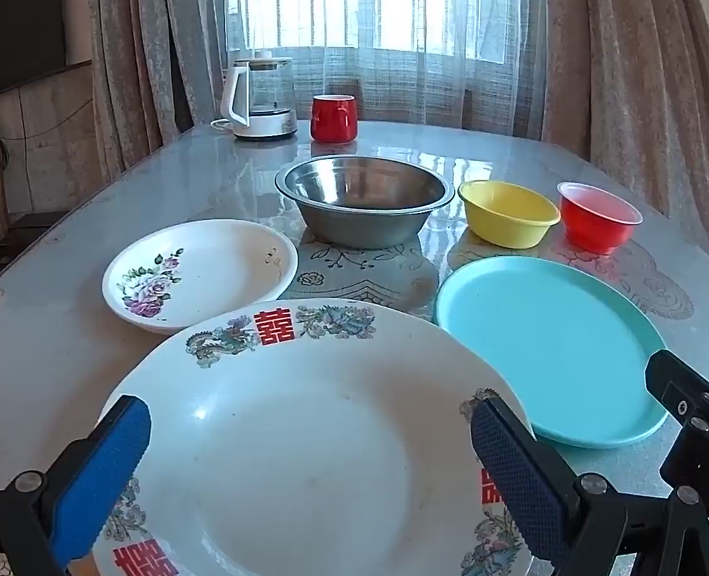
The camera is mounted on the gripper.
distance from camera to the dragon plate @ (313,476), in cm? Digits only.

16.6

